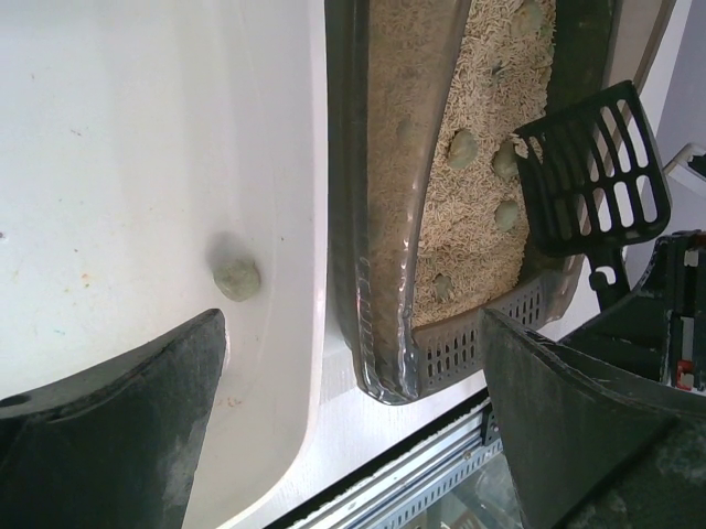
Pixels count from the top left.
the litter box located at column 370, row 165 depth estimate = 24.1 centimeters
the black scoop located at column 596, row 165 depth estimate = 32.4 centimeters
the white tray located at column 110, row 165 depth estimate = 22.6 centimeters
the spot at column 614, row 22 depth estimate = 33.2 centimeters
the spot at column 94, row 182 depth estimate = 22.4 centimeters
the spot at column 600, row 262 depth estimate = 32.6 centimeters
